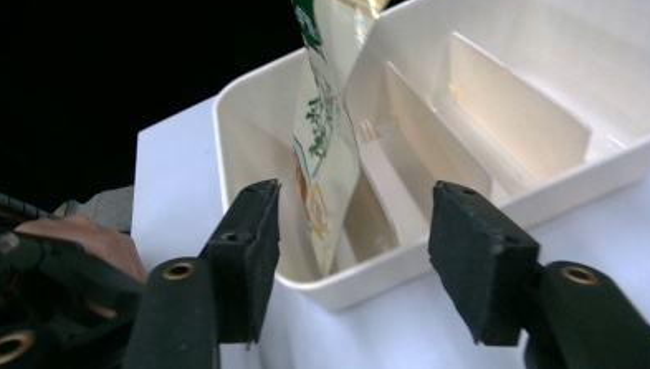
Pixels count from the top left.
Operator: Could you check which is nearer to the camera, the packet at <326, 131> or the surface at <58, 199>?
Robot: packet at <326, 131>
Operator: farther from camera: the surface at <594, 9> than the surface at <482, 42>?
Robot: no
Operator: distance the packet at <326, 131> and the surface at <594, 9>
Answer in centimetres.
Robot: 17.8
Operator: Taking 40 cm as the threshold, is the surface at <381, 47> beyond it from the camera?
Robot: no
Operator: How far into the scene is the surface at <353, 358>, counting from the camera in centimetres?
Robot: 19.8
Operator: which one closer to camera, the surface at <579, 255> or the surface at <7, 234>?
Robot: surface at <7, 234>
